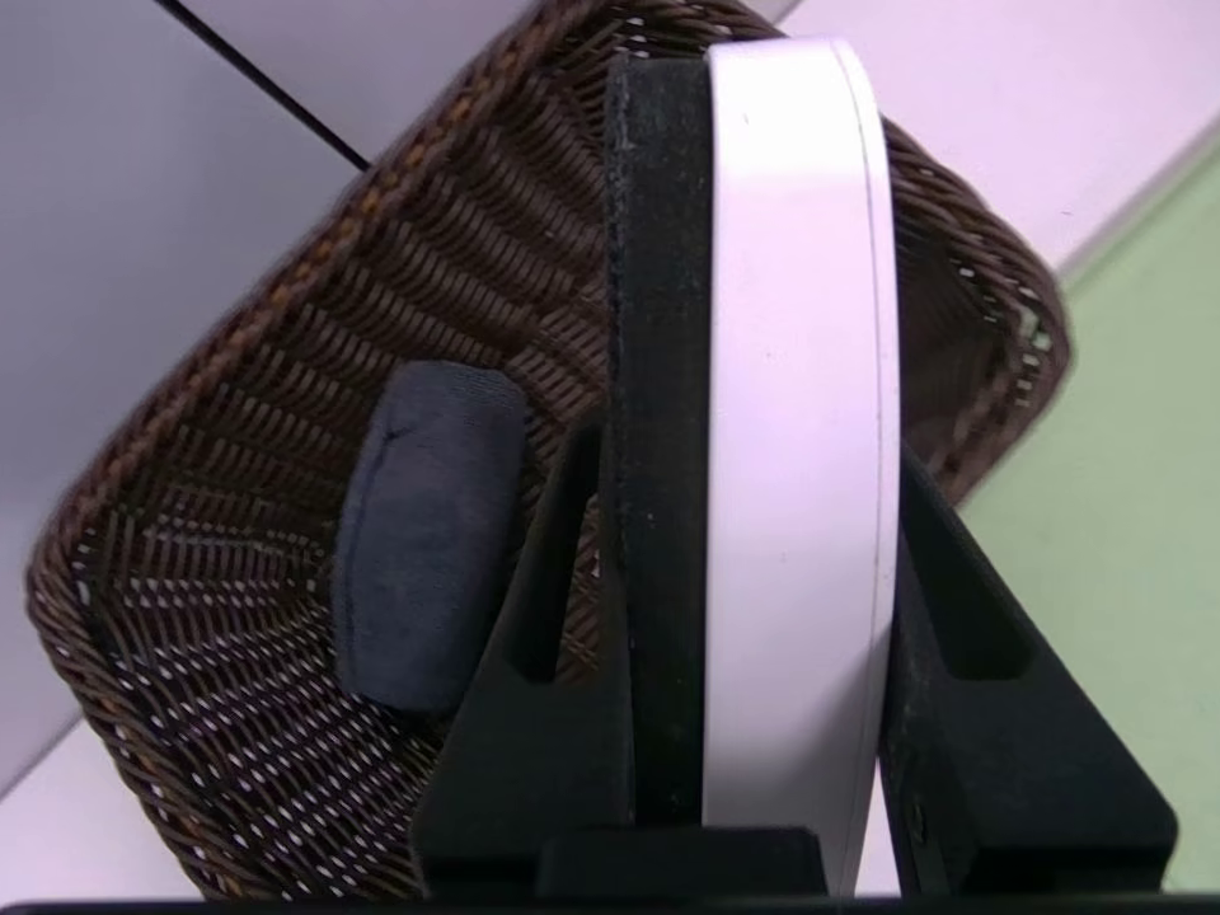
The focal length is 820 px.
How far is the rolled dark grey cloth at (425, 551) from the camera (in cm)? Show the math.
Physical size ≈ 12.3 cm
Edge pixels: (389, 709), (468, 366)
Size in pixels = √((468 − 389)² + (709 − 366)²) = 352 px
Depth = focal length × physical size / size in pixels = 820 × 12.3 / 352 = 28.7 cm
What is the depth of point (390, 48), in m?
0.238
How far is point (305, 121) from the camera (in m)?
0.237
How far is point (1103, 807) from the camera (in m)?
0.062
